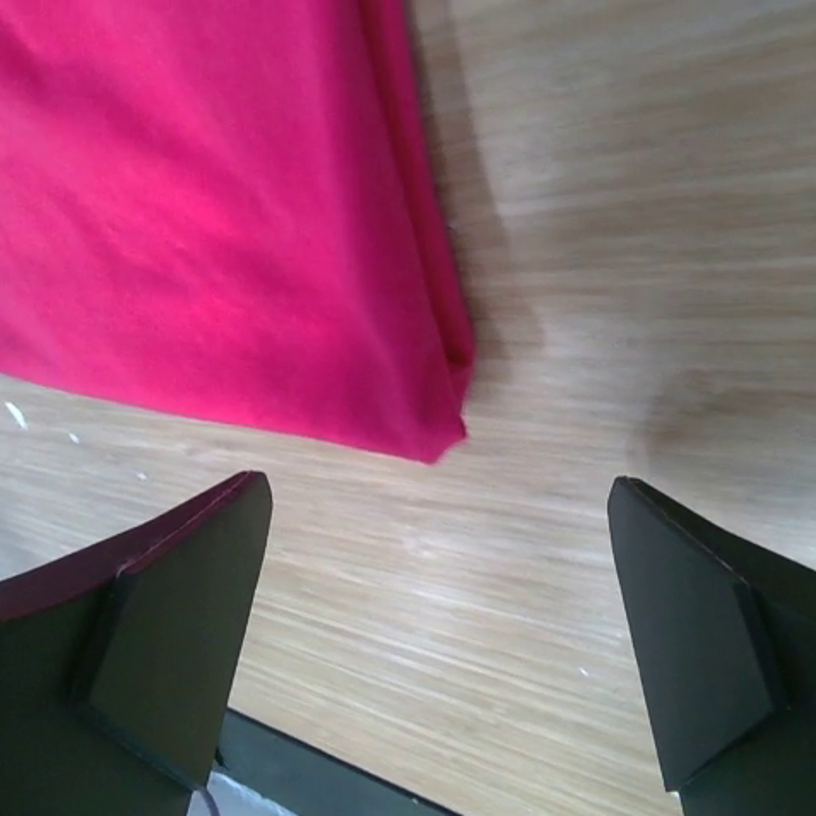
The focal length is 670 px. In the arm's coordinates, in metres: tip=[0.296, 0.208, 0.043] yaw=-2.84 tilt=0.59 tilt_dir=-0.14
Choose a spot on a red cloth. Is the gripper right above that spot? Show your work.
Red cloth: at (168, 206)
Spot straight below the gripper: (497, 421)
Offset right in the image ≈ -0.089 m
Offset up in the image ≈ 0.043 m
Image right, in the arm's axes = (cos(yaw), sin(yaw)) = (cos(-2.84), sin(-2.84)) = (-0.955, -0.297)
Image up, in the arm's axes = (-sin(yaw), cos(yaw)) = (0.297, -0.955)
Move = offset right × image right + offset up × image up = -0.089 × (-0.955, -0.297) + 0.043 × (0.297, -0.955) = (0.098, -0.015) m
New position = tip + move = (0.296, 0.208) + (0.098, -0.015) = (0.394, 0.193) m
Length of the move = √(0.098² + (-0.015)²) = 0.099 m
Lined up (within 0.02 m)? 0.099 ≥ 0.02, so no
